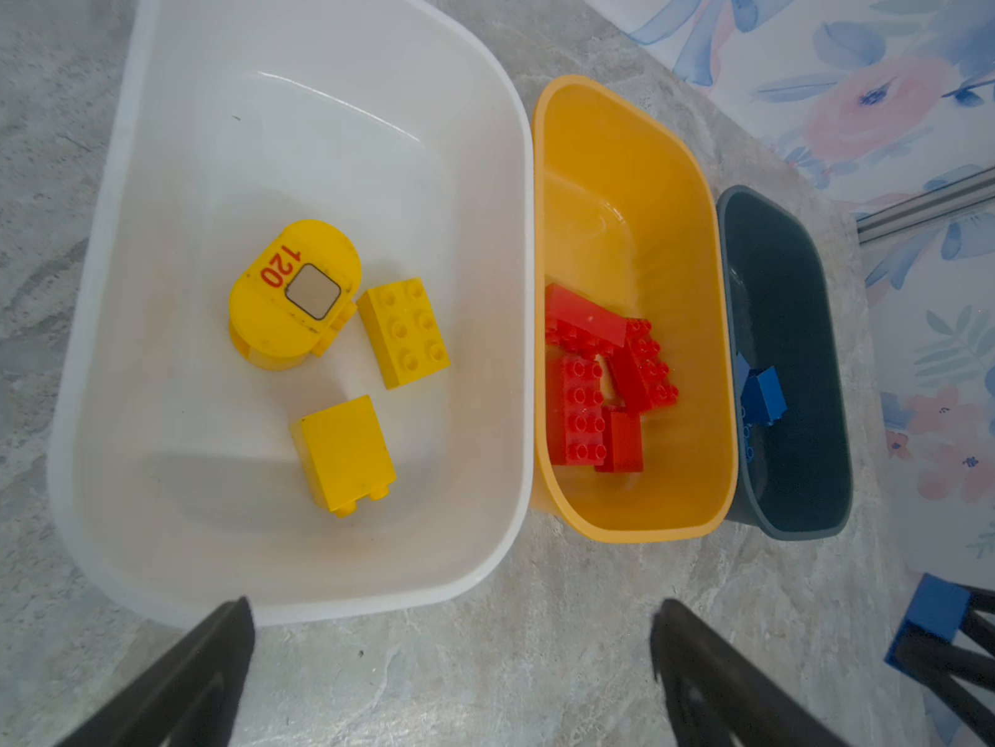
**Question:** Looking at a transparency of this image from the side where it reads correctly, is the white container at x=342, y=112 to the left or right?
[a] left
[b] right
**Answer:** a

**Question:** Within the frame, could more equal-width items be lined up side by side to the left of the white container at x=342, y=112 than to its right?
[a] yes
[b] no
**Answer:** b

